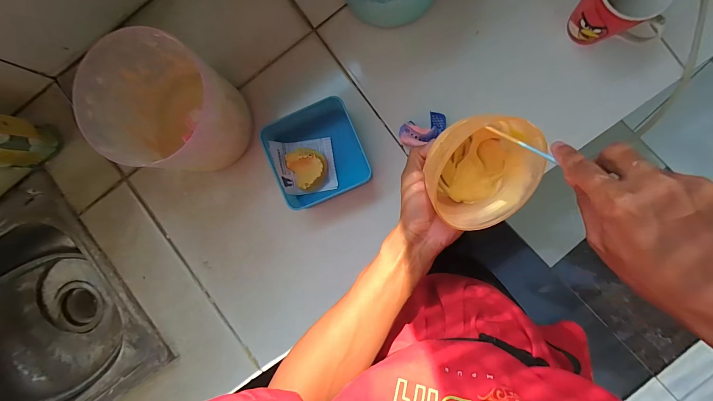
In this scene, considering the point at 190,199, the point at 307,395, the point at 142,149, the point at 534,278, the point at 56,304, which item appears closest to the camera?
the point at 307,395

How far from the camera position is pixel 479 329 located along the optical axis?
34.7 cm

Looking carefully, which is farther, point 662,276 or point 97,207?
point 97,207

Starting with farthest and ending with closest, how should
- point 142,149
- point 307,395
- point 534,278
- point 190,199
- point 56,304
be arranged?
point 534,278 > point 56,304 > point 190,199 > point 142,149 > point 307,395

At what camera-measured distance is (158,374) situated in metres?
0.536

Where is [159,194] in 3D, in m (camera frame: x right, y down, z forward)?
(-0.329, -0.010, 0.520)

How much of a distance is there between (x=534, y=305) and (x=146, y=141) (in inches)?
72.30

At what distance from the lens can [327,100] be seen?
0.444 m

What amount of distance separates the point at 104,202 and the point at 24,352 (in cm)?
46.3

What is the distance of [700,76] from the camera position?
131.8 centimetres

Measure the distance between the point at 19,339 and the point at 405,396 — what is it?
858mm

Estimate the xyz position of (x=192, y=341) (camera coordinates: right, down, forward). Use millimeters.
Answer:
(-279, 240, 531)

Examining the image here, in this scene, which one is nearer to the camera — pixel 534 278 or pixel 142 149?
pixel 142 149

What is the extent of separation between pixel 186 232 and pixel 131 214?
10.3cm

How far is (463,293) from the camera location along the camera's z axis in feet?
1.340

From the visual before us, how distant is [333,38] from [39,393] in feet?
3.097

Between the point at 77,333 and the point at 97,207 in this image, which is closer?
the point at 97,207

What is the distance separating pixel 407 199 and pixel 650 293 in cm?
20.5

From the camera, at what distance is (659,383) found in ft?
4.263

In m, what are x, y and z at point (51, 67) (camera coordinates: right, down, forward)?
(-0.505, -0.221, 0.515)

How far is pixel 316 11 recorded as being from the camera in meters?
0.502

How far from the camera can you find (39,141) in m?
0.497

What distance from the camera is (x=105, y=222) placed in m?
0.524
